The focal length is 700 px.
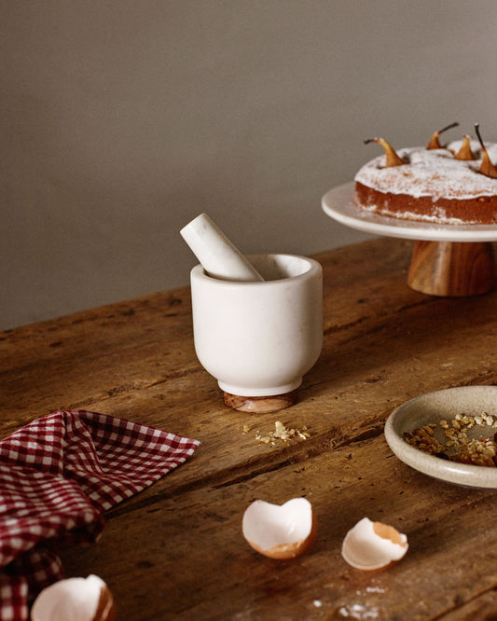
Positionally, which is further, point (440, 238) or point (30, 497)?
point (440, 238)

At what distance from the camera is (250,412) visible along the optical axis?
85cm

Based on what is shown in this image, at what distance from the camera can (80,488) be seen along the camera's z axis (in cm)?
65

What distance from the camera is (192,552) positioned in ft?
1.98

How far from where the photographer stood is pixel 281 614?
53 cm

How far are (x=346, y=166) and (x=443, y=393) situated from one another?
1.42m

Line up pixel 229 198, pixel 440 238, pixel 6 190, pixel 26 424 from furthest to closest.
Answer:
pixel 229 198
pixel 6 190
pixel 440 238
pixel 26 424

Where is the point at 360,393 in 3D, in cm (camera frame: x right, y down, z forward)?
(14, 11, 89)

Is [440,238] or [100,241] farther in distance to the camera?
[100,241]

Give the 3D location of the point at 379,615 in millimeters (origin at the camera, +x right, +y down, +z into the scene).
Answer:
(97, 226, 521)

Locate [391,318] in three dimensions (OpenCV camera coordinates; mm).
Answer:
(235, 13, 1155)

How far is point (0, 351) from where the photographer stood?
1.09m

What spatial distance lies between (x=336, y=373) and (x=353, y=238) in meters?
1.39

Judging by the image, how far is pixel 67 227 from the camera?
1.70 m

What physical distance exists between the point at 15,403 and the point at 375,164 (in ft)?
2.45

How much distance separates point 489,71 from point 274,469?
2008mm

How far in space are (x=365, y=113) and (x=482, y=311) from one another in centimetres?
106

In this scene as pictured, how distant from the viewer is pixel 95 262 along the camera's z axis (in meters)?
1.78

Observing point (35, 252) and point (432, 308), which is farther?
point (35, 252)

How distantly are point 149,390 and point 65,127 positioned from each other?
910 mm

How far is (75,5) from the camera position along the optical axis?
1.53 meters

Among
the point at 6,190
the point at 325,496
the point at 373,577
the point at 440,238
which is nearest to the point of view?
the point at 373,577

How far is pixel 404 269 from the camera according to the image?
141 centimetres
